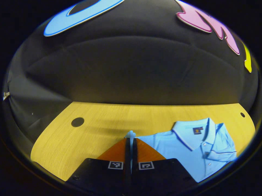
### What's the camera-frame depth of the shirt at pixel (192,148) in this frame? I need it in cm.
15.1

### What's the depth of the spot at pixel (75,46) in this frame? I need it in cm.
15.0

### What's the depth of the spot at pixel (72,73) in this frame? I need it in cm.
21.9

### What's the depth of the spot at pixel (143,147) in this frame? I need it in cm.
10.4

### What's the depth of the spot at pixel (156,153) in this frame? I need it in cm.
8.5

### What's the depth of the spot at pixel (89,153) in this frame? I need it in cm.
16.6

